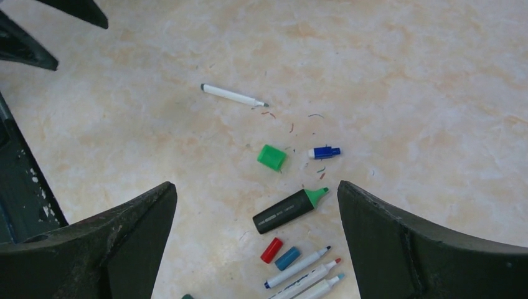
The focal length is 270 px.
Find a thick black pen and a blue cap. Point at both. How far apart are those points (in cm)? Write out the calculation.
Thick black pen: at (289, 211), depth ≈ 32.2 cm
Blue cap: at (286, 258), depth ≈ 31.2 cm
Offset across the image ≈ 5.2 cm
Depth offset = 32.2 − 31.2 = 1.0 cm
Total distance = √(offset across the image² + depth offset²) = √(5.2² + 1.0²) = 5.3 cm
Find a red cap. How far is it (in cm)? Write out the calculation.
Pixel: (271, 250)
Opposite edges: (264, 261), (279, 240)
Apparent span = √((279 − 264)² + (261 − 240)²) = 26 px
True span ≈ 3.0 cm
Distance from the camera = focal length × true span ÷ apparent span = 270 × 3.0 ÷ 26 = 31.2 cm
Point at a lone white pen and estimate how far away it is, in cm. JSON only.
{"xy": [233, 95], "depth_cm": 40.1}
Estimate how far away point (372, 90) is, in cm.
37.3
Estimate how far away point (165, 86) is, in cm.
43.3
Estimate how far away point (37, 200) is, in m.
0.40
